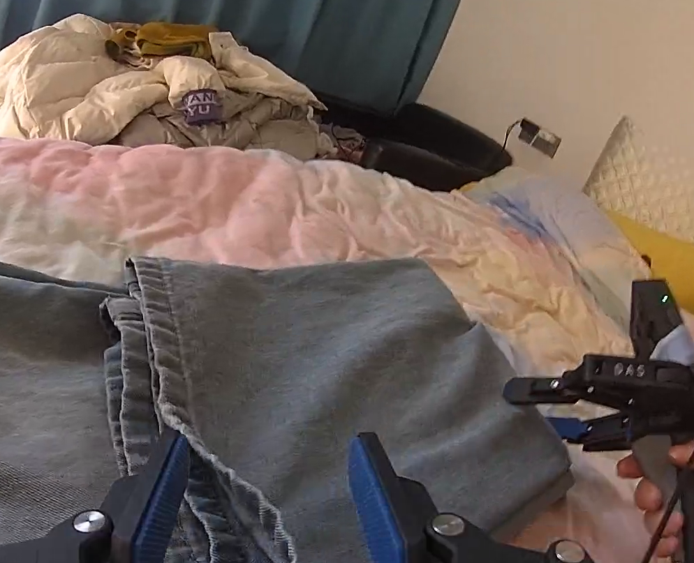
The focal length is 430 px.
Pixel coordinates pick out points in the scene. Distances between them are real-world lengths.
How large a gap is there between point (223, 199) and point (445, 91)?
1657 millimetres

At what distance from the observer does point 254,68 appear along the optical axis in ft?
3.246

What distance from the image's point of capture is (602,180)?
3.806 ft

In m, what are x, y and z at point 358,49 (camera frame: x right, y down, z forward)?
(0.088, -0.962, 1.593)

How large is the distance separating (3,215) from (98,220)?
3.38 inches

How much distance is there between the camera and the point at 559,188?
988 mm

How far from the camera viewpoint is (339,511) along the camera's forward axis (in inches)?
6.85

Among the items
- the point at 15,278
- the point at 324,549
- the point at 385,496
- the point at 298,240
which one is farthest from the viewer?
the point at 298,240

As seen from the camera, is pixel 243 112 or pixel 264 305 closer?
pixel 264 305

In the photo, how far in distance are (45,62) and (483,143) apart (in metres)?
1.463

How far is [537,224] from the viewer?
941 mm

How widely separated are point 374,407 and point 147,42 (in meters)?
0.993

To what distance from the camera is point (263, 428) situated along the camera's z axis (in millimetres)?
196

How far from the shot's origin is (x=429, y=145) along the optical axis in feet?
5.586

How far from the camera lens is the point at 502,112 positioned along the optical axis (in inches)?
61.48

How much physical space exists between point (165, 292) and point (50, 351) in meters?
0.072

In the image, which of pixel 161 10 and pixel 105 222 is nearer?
pixel 105 222

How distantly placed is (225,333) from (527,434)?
0.661ft

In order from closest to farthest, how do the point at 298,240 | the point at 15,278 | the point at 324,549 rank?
1. the point at 324,549
2. the point at 15,278
3. the point at 298,240

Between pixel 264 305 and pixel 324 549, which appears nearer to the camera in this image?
pixel 324 549

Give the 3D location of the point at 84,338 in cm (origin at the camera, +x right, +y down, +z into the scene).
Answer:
(-14.1, 2.9, 19.9)

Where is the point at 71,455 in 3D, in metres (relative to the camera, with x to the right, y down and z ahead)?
(-0.107, 0.067, 0.133)

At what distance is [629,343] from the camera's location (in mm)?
703
